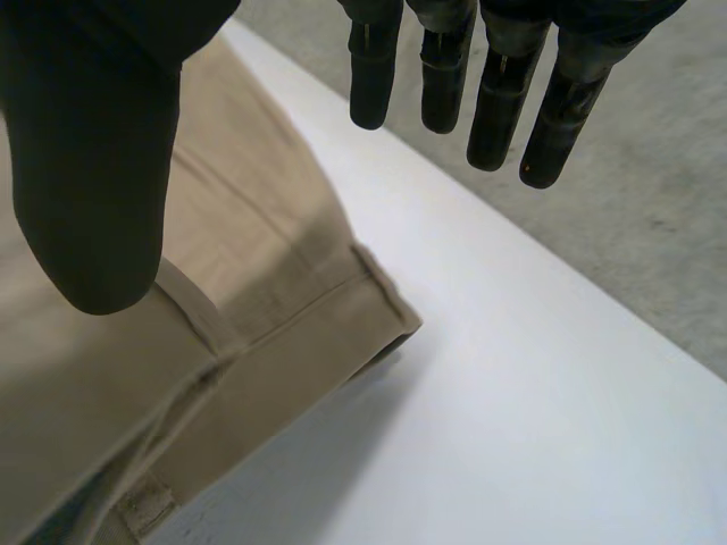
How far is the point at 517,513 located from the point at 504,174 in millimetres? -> 470 mm.
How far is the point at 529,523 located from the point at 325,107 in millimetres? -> 555 mm.
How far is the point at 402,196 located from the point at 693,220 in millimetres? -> 351 mm.
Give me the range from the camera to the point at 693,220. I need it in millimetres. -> 531 mm.
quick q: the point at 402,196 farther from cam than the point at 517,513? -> Yes.
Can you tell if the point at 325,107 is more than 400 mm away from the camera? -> Yes.
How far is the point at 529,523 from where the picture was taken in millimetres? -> 242 mm.
